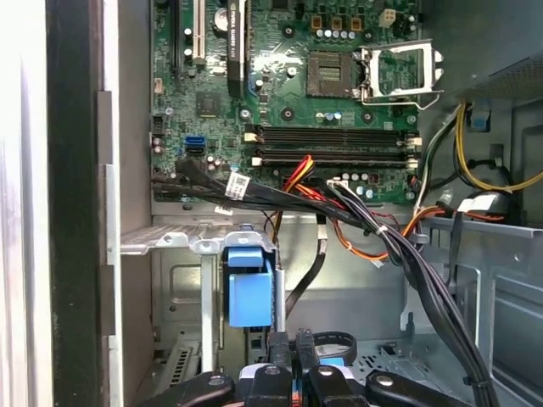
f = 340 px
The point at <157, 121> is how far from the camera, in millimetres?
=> 288
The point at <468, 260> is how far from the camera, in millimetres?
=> 249
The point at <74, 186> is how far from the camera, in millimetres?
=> 140
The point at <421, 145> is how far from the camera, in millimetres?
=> 327
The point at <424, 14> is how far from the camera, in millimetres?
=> 316
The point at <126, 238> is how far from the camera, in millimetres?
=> 198
